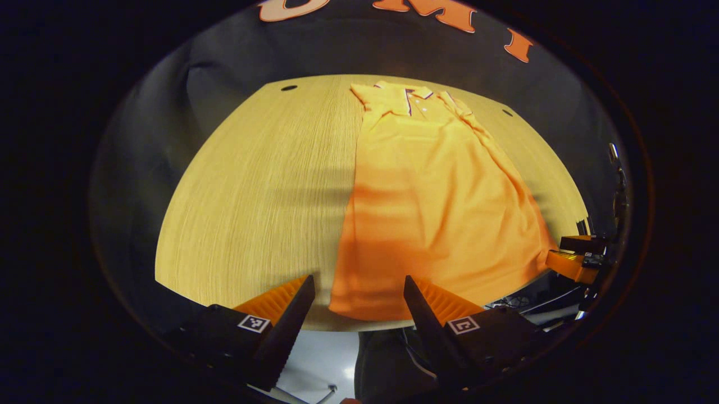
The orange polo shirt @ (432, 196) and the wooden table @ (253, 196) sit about 25.3 cm from each other.
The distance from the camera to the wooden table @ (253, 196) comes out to 22.8 cm.
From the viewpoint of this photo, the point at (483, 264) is 17.2 cm away.
